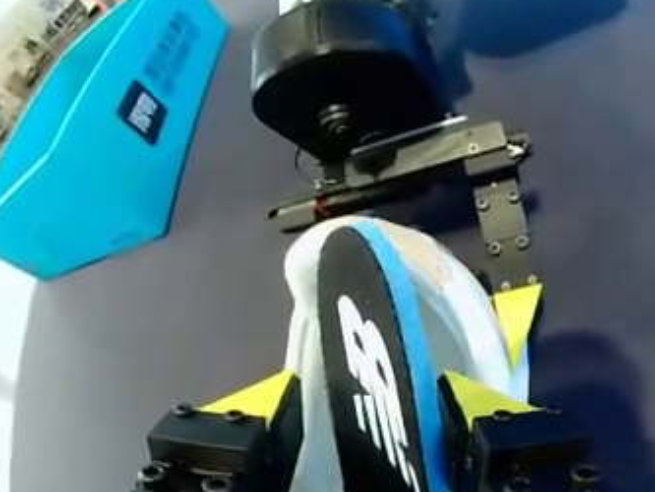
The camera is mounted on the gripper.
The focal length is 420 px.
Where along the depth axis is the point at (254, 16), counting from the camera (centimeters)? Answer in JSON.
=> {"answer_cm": 53.1}
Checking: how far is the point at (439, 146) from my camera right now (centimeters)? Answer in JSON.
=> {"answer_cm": 17.1}
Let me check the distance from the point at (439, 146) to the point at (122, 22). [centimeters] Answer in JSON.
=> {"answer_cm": 59.4}
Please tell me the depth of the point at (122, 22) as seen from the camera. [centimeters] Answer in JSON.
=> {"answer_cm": 52.4}
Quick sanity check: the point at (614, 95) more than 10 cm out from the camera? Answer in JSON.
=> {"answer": true}
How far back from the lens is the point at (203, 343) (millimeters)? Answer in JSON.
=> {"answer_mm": 298}
